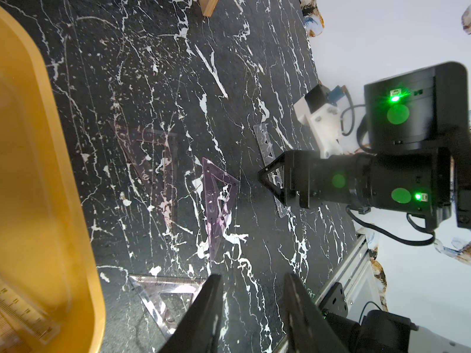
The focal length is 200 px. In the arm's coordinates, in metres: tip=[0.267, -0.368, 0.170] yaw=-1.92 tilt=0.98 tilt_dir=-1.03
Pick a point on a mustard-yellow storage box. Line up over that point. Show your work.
Mustard-yellow storage box: pixel (25, 183)
Where the gripper would land: (151, 252)
Offset right in the image: about -0.098 m
Offset up in the image: about 0.057 m
Image right, in the arm's axes = (cos(yaw), sin(yaw)) = (cos(-1.92), sin(-1.92)) = (-0.342, -0.940)
Image up, in the arm's axes = (-sin(yaw), cos(yaw)) = (0.940, -0.342)
Move = offset right * image right + offset up * image up = -0.098 * (-0.342, -0.940) + 0.057 * (0.940, -0.342) = (0.087, 0.073) m
Goal = tip + move = (0.267, -0.368) + (0.087, 0.073) = (0.354, -0.295) m
Length of the move = sqrt(0.087^2 + 0.073^2) = 0.114 m
Lined up before moving (within 0.02 m)? 0.114 >= 0.02, so no
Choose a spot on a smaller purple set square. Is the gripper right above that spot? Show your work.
Smaller purple set square: pixel (218, 199)
Where the gripper would land: (151, 252)
Offset right in the image: about 0.078 m
Offset up in the image: about 0.058 m
Image right, in the arm's axes = (cos(yaw), sin(yaw)) = (cos(-1.92), sin(-1.92)) = (-0.342, -0.940)
Image up, in the arm's axes = (-sin(yaw), cos(yaw)) = (0.940, -0.342)
Move = offset right * image right + offset up * image up = 0.078 * (-0.342, -0.940) + 0.058 * (0.940, -0.342) = (0.028, -0.093) m
Goal = tip + move = (0.267, -0.368) + (0.028, -0.093) = (0.295, -0.461) m
Length of the move = sqrt(0.028^2 + (-0.093)^2) = 0.097 m
Lined up (within 0.02 m)? 0.097 >= 0.02, so no
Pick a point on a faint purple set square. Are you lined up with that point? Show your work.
Faint purple set square: pixel (150, 159)
Where the gripper would land: (151, 252)
Offset right in the image: about -0.011 m
Offset up in the image: about 0.093 m
Image right, in the arm's axes = (cos(yaw), sin(yaw)) = (cos(-1.92), sin(-1.92)) = (-0.342, -0.940)
Image up, in the arm's axes = (-sin(yaw), cos(yaw)) = (0.940, -0.342)
Move = offset right * image right + offset up * image up = -0.011 * (-0.342, -0.940) + 0.093 * (0.940, -0.342) = (0.091, -0.021) m
Goal = tip + move = (0.267, -0.368) + (0.091, -0.021) = (0.358, -0.389) m
Length of the move = sqrt(0.091^2 + (-0.021)^2) = 0.093 m
Lined up (within 0.02 m)? 0.093 >= 0.02, so no
